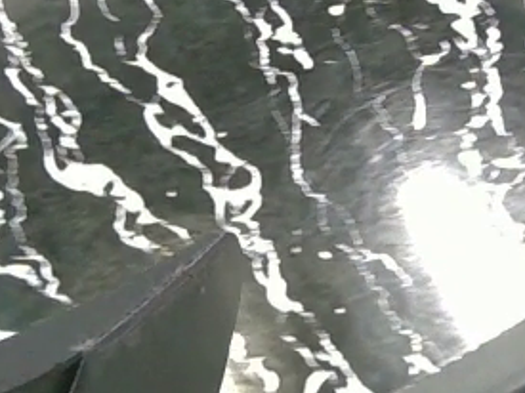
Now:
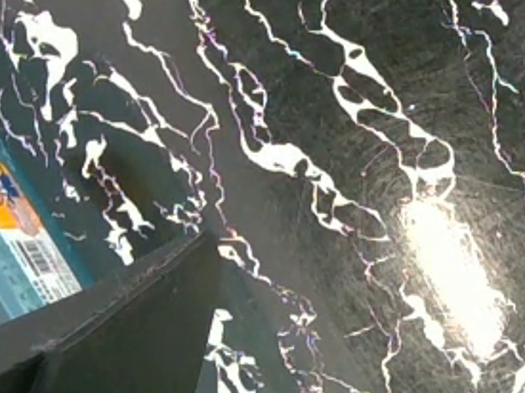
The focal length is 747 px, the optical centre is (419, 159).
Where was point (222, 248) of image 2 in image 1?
[15, 267]
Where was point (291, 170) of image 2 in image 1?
[98, 190]
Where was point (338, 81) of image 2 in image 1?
[153, 108]
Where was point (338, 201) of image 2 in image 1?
[145, 219]
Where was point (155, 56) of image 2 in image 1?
out of view
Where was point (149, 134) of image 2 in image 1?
out of view
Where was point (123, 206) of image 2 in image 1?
out of view
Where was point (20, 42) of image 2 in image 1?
out of view
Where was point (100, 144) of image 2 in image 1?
out of view
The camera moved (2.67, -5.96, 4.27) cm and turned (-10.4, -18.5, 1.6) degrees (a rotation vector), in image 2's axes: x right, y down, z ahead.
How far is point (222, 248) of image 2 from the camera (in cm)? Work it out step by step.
Match in image 1: (15, 267)
Lens distortion: small
Corrected for the turn = (15, 267) rotated by (10.4, 18.5, -1.6) degrees = (292, 132)
Parallax in y = 132 - 248 = -116 px
Pixels from centre = 132 - 159 = -27 px
Depth = (focal length * move down - pixels from centre * move ahead) / parallax = (747 * (-5.96) - (-27) * 4.27) / (-116) = (-4452.12 - (-115.29)) / (-116) = -4336.83 / (-116) = 37.4 cm
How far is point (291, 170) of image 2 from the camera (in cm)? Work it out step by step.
Match in image 1: (98, 190)
Lens distortion: small
Corrected for the turn = (98, 190) rotated by (10.4, 18.5, -1.6) degrees = (355, 61)
Parallax in y = 61 - 170 = -109 px
Pixels from centre = 61 - 159 = -98 px
Depth = (focal length * move down - pixels from centre * move ahead) / parallax = (747 * (-5.96) - (-98) * 4.27) / (-109) = (-4452.12 - (-418.46)) / (-109) = -4033.66 / (-109) = 37.0 cm
